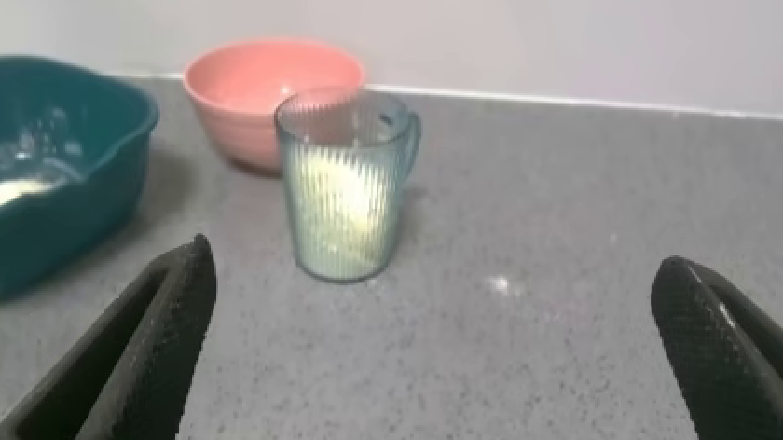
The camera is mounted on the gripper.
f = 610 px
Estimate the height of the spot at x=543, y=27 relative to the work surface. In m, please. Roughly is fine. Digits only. 0.07
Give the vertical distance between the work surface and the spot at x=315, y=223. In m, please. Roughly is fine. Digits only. 0.05
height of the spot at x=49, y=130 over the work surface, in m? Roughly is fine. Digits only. 0.04
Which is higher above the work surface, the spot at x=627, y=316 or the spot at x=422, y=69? spot at x=422, y=69
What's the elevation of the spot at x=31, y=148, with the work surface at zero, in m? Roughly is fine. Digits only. 0.02
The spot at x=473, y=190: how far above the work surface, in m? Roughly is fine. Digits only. 0.00
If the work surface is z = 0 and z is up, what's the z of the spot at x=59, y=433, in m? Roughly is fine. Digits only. 0.21
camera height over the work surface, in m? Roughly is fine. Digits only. 0.28
